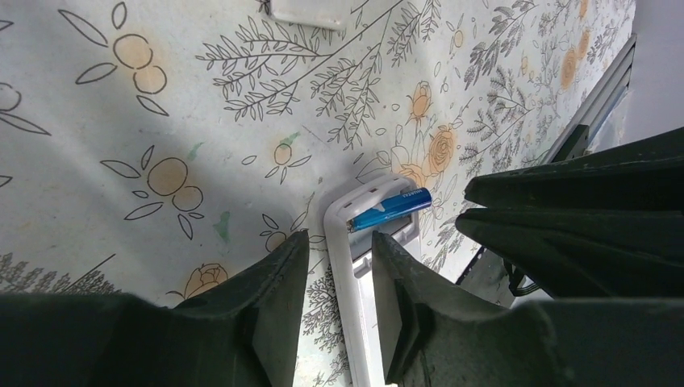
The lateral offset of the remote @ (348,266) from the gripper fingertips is 4 millimetres to the right.
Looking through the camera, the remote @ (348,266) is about 153 millimetres away.
